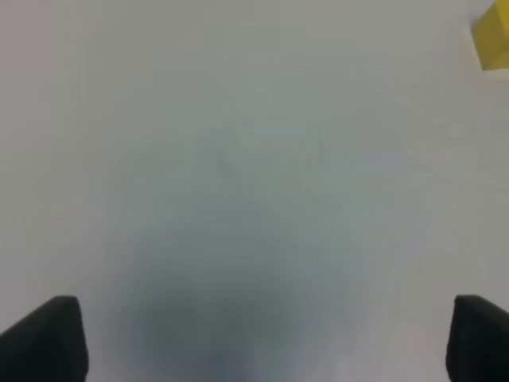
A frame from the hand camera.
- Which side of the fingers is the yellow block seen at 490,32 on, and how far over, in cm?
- 18.3 cm right
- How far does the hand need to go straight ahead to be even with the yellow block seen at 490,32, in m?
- about 0.305 m
